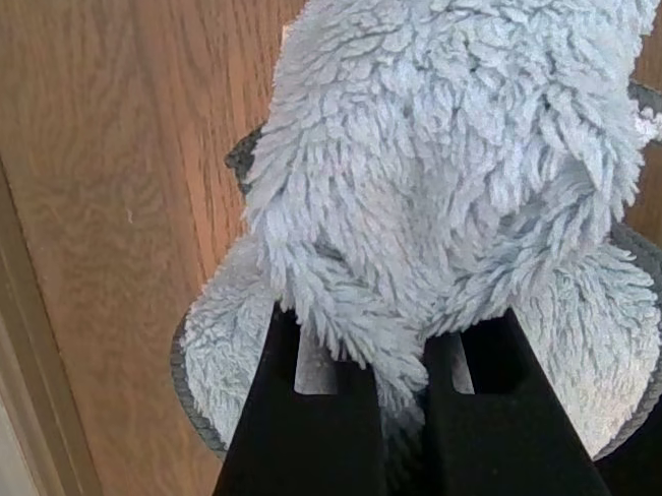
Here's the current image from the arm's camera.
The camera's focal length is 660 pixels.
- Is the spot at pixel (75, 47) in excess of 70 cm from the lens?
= No.
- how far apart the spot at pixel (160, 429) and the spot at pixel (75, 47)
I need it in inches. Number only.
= 14.4
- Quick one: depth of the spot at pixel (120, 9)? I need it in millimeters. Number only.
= 456
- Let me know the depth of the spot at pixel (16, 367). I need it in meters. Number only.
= 0.557
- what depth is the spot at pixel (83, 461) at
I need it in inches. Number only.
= 25.7
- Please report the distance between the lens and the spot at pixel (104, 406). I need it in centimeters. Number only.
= 63.4
